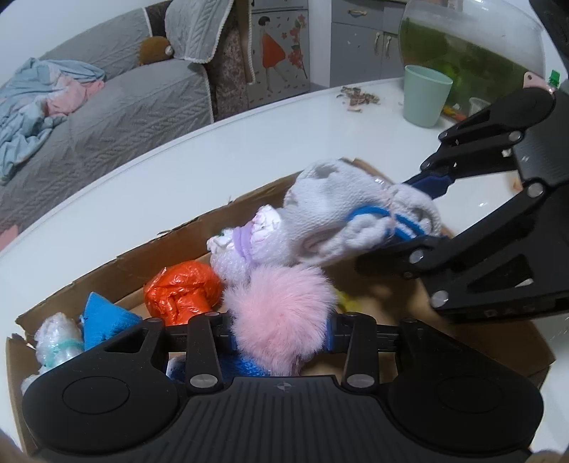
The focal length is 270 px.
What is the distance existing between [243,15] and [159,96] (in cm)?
45.5

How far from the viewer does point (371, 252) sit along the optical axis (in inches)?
5.33

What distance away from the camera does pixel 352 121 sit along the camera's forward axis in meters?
0.340

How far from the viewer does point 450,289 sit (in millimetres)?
81

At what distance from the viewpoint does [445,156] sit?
124 mm

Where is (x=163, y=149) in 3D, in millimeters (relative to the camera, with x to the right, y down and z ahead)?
(-163, -124, 316)

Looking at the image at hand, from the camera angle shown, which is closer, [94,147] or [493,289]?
[493,289]

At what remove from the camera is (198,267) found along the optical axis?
160mm

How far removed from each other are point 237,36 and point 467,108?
91.1 cm

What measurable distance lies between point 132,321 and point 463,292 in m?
0.159

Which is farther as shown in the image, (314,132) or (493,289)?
(314,132)

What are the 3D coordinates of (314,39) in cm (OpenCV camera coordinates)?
(16.4, -112.0, 116.6)

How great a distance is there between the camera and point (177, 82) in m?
0.788

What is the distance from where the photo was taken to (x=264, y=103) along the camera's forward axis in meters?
1.322

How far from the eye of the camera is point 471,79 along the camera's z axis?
283 mm

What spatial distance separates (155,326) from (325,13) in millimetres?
1538

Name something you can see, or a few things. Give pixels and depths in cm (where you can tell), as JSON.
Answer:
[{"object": "white worktop", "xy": [249, 142], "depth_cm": 30.9}, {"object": "bubble-wrap roll", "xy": [57, 338]}, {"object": "green cup", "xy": [424, 96], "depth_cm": 29.6}, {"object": "pink fluffy pompom", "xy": [281, 313], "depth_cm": 11.1}, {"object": "orange crinkled wad", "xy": [181, 292], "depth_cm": 14.9}]

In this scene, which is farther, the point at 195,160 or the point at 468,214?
the point at 195,160
